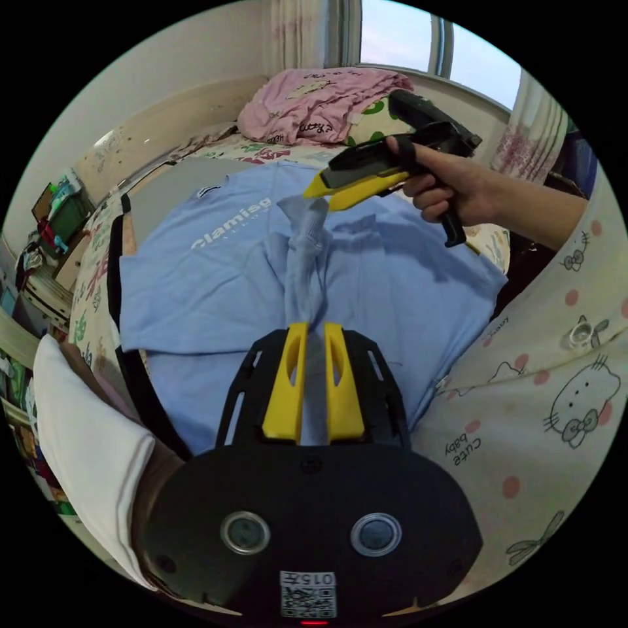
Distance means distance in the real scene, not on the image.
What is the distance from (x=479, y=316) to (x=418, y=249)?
6.37 inches

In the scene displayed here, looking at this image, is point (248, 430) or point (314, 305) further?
point (314, 305)

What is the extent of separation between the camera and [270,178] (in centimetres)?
40.7

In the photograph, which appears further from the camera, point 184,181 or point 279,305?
point 184,181

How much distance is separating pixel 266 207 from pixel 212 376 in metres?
0.342

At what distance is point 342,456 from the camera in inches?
1.87

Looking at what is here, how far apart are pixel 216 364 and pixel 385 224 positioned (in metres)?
0.375

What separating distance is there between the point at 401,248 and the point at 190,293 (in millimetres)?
368

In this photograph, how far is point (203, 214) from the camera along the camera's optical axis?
34.2cm

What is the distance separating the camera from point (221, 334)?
22.9cm

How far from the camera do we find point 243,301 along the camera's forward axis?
0.250 m

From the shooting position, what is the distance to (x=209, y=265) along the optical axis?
0.918 feet

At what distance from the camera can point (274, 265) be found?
10.76 inches

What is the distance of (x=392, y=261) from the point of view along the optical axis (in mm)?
274

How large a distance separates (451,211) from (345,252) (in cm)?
16.5

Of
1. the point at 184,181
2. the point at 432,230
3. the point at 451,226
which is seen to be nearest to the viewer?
the point at 451,226

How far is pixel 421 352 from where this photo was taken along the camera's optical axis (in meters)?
0.216

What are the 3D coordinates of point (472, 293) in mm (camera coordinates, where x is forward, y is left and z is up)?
(258, -285, 48)

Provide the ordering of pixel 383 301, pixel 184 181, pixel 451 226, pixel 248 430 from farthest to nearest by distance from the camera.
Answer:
pixel 184 181, pixel 383 301, pixel 451 226, pixel 248 430

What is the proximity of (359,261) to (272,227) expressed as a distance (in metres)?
0.173

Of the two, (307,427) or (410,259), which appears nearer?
(307,427)

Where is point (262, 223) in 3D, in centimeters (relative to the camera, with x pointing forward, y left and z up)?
(31.9, 10.2, 18.7)

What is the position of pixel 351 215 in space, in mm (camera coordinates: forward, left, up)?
(318, -70, 202)
